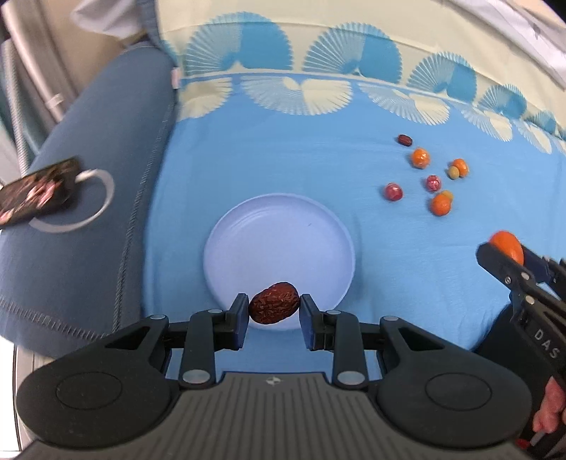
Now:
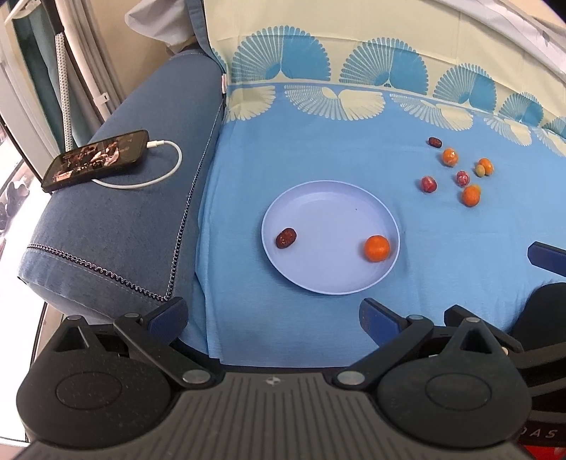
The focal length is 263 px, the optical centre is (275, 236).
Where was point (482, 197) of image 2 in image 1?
[454, 205]
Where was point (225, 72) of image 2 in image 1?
[177, 65]
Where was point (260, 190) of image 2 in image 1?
[207, 205]
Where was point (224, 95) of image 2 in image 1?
[175, 90]
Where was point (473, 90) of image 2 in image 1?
[451, 80]
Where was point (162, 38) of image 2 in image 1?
[112, 32]
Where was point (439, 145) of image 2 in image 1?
[409, 144]
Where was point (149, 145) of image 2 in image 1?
[78, 179]
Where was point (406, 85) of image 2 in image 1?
[377, 74]
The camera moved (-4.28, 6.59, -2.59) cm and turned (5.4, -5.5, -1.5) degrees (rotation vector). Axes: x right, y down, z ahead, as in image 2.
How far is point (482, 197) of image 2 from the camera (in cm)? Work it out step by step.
Same point in image 1: (454, 205)
Lens distortion: too large to triangulate
Depth by eye ≈ 41.1 cm
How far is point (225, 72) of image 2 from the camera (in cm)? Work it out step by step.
Same point in image 1: (177, 65)
Lens distortion: too large to triangulate
Depth by eye ≈ 59.0 cm
